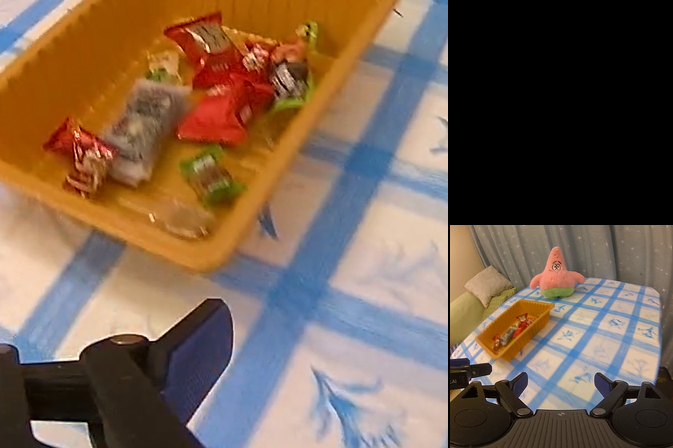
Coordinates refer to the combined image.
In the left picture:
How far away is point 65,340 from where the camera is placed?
1.078 feet

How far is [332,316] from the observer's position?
0.32m

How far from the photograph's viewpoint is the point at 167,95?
406 mm

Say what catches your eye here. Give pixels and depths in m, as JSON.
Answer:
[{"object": "orange tray", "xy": [9, 105], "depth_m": 0.380}, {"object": "snacks", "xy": [195, 120], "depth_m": 0.396}]

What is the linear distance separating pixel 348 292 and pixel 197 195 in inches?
4.43

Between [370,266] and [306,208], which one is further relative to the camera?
[306,208]

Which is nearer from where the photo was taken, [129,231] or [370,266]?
[129,231]

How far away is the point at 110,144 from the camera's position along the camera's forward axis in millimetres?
375

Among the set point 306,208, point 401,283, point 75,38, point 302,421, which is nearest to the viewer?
point 302,421

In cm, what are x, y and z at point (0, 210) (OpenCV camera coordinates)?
(-15.2, -0.6, 39.0)

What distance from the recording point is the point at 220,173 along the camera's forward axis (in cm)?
36.9

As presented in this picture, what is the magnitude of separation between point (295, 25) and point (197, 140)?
133 mm

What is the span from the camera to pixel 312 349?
1.018ft

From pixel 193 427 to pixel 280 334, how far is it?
69 mm

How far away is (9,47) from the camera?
19.76 inches

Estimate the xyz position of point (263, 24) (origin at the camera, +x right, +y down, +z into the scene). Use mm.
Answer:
(27, -158, 464)

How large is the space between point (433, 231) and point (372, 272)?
0.05 meters

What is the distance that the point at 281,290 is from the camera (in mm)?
334
